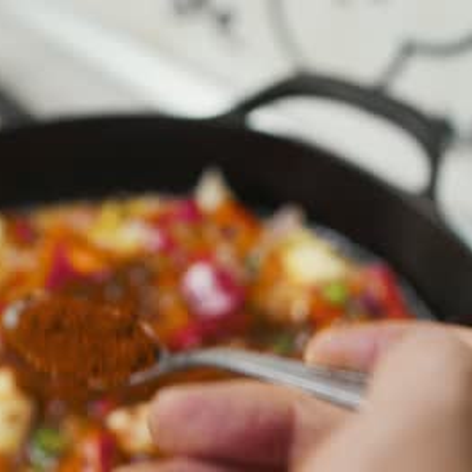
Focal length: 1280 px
Query: How much length does the skillet handle near column 363, row 101 have?
A. 25 millimeters
B. 48 millimeters
C. 95 millimeters
D. 187 millimeters
Result: C
